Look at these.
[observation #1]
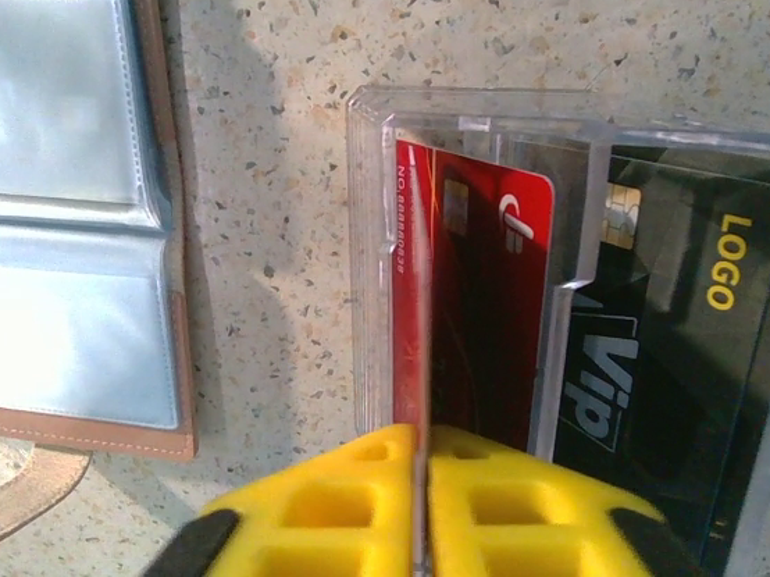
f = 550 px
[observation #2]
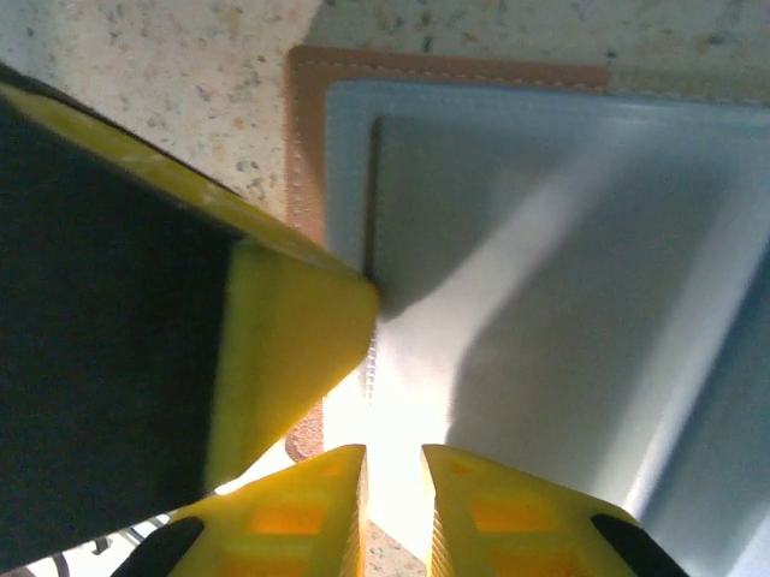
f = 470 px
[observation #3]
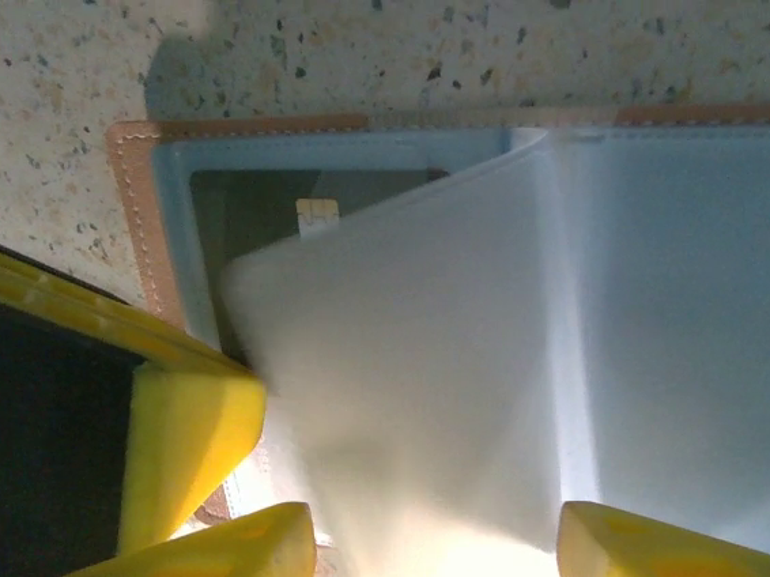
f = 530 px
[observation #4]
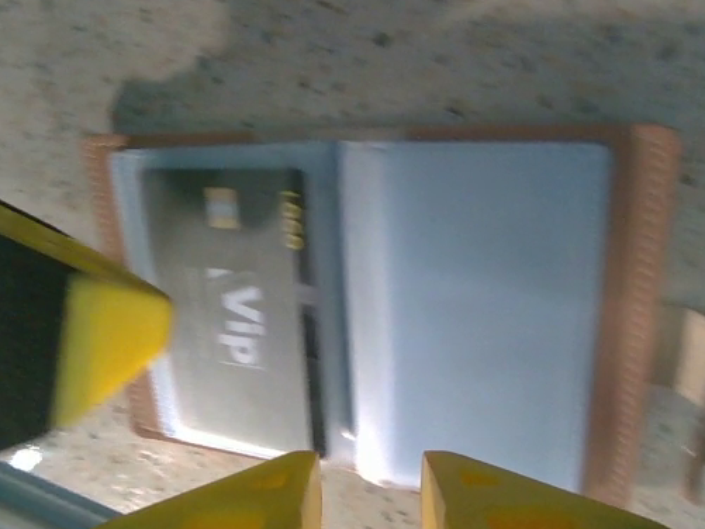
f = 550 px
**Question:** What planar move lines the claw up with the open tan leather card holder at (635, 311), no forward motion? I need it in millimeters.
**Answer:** right: 63 / up: 7

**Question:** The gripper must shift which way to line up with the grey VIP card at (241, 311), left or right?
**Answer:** left

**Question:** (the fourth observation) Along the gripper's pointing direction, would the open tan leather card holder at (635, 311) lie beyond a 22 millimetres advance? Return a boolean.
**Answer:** True

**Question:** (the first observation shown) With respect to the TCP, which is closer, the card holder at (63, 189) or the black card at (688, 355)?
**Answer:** black card

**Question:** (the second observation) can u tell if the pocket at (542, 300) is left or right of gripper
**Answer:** right

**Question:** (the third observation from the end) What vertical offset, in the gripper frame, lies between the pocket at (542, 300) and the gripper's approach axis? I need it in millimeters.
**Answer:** up: 38

